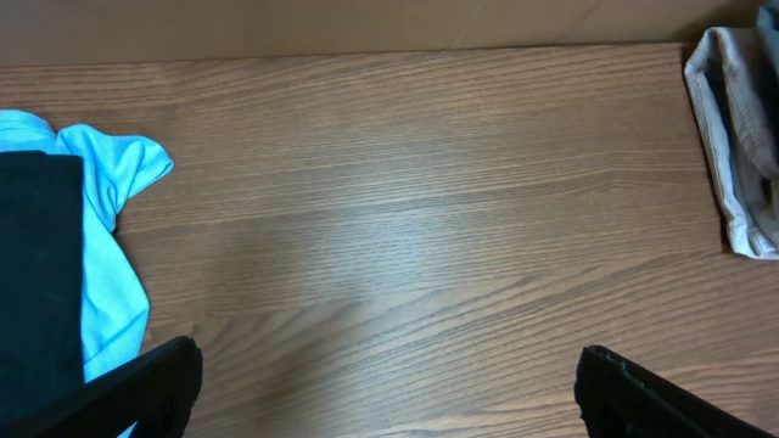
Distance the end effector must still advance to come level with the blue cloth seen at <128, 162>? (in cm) The blue cloth seen at <128, 162> is 27.0 centimetres ahead.
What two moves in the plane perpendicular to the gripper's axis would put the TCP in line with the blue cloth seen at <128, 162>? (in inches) In the end effector's frame, pointing the fingers straight at the blue cloth seen at <128, 162> calls for a shift of 9.4 inches to the left and 1.5 inches down.
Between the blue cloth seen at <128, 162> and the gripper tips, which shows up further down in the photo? In the photo, the gripper tips appear further down.
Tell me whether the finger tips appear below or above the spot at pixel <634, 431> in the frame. The finger tips appear above the spot at pixel <634, 431> in the frame.
